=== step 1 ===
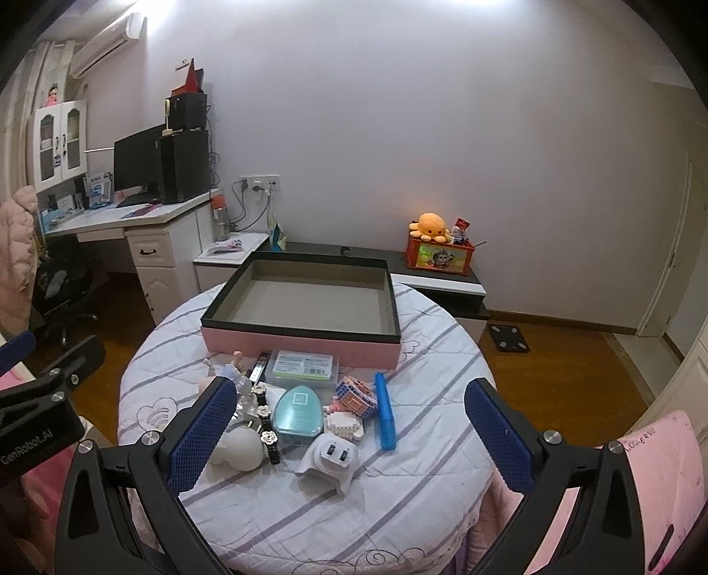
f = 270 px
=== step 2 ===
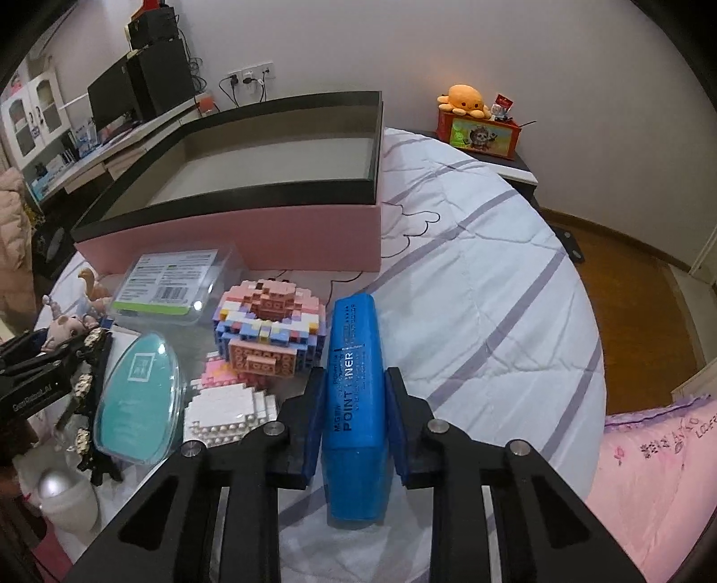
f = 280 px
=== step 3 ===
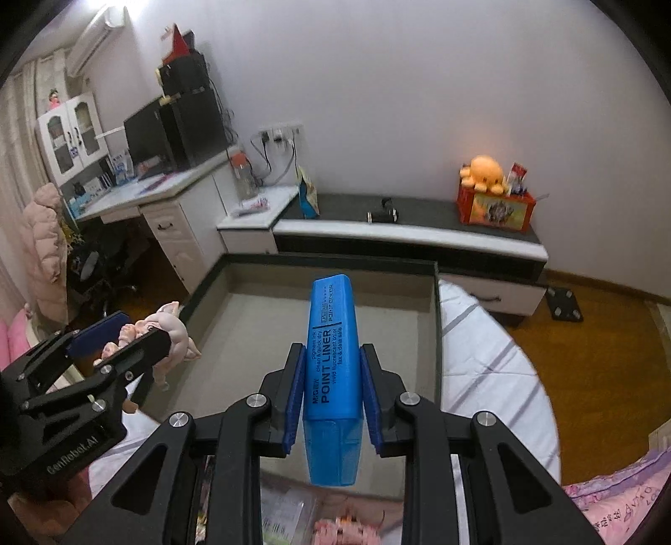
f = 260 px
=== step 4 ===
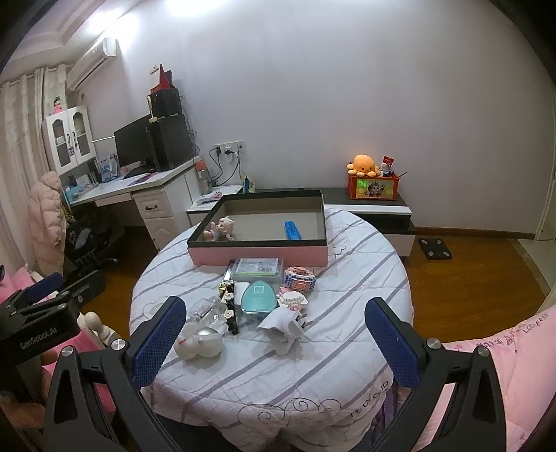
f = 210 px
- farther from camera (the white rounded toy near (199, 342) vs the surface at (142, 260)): The surface at (142, 260)
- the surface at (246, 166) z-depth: 60 in
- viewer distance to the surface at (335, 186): 59 in
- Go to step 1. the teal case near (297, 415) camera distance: 11 in
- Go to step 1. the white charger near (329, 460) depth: 8 in
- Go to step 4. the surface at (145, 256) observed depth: 69 in
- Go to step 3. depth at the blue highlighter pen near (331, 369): 4 in
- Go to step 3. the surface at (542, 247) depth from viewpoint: 31 in
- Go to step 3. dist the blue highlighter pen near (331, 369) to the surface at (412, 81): 46 in
